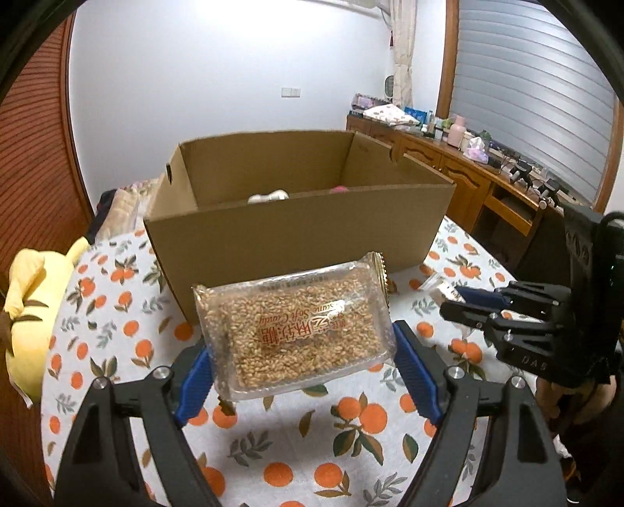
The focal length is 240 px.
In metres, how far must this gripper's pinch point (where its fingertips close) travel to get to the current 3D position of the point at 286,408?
0.091

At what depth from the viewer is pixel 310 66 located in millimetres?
1578

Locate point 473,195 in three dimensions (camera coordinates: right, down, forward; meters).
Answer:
(0.936, -0.360, 1.109)

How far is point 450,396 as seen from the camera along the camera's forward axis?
0.202 feet

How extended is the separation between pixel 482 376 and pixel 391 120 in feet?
6.015

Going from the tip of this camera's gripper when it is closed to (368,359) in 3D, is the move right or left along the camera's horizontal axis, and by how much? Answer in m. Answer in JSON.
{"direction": "right", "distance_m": 0.026}

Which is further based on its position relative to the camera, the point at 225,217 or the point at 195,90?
the point at 195,90

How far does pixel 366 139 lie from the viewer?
1.180 ft

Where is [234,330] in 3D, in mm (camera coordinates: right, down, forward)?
(-31, 29, 93)

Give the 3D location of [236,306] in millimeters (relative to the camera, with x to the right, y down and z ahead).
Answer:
(-31, 20, 97)

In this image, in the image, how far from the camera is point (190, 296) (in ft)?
0.611

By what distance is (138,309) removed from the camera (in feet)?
0.699

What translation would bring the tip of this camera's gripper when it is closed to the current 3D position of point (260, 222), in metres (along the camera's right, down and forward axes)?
(-0.034, -0.060, 0.034)

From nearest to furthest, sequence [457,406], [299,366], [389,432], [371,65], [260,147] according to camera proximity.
1. [457,406]
2. [299,366]
3. [389,432]
4. [260,147]
5. [371,65]

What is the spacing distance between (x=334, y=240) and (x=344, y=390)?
0.129 metres

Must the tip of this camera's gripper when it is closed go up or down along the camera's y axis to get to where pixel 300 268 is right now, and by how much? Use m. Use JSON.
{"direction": "up", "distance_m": 0.026}

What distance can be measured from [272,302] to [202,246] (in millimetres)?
88

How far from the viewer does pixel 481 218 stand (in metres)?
1.135

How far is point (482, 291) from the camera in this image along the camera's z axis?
0.175m

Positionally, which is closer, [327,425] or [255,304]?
[255,304]

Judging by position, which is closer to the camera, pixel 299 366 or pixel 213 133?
pixel 299 366

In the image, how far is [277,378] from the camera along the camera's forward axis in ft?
0.289

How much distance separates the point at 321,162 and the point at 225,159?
0.166m

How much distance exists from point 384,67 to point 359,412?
269.0 cm

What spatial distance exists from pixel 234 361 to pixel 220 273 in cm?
10.6

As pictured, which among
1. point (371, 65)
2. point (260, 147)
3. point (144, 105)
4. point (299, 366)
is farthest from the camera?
point (371, 65)

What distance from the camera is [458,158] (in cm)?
113.1
